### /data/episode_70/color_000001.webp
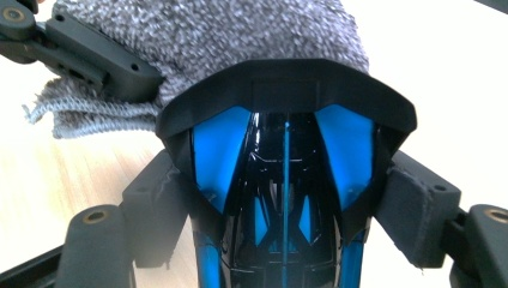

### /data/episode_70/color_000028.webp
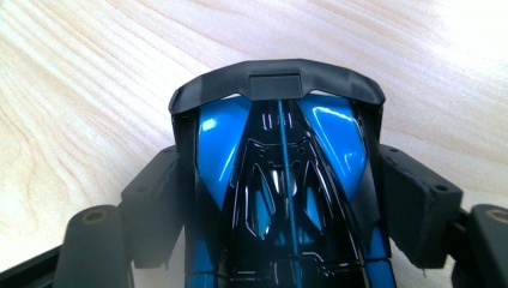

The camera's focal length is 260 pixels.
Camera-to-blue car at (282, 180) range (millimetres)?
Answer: 71 millimeters
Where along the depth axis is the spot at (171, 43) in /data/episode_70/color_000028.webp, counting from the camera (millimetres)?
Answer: 136 millimeters
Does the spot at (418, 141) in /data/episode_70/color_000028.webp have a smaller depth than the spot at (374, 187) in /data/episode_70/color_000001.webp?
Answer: no
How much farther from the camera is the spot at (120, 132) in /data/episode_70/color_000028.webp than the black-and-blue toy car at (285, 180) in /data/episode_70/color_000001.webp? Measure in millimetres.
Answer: 46 millimeters
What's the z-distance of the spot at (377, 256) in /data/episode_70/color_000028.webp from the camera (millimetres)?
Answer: 67 millimeters
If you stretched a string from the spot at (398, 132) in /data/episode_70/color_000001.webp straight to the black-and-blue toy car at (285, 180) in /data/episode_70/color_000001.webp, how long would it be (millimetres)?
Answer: 34 millimeters
